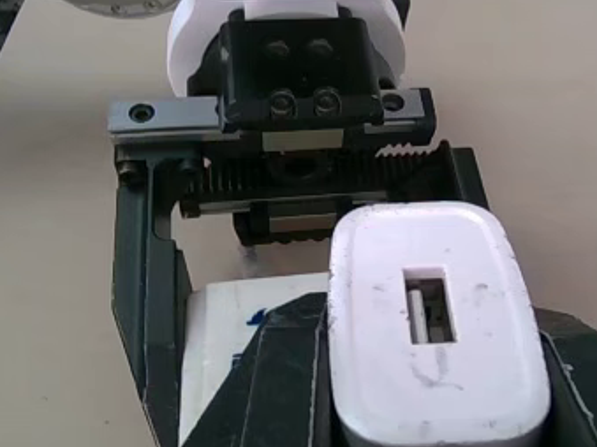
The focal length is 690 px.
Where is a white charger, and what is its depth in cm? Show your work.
Pixel: (437, 366)
Opposite edges: (341, 420), (548, 407)
Apparent span = √((548 − 341)² + (420 − 407)²) = 207 px
True span ≈ 2.1 cm
Distance from the camera = focal length × true span / apparent span = 690 × 2.1 / 207 = 7.0 cm
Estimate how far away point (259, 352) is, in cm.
7.5
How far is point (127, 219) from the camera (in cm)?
15.4
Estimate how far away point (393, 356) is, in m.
0.072
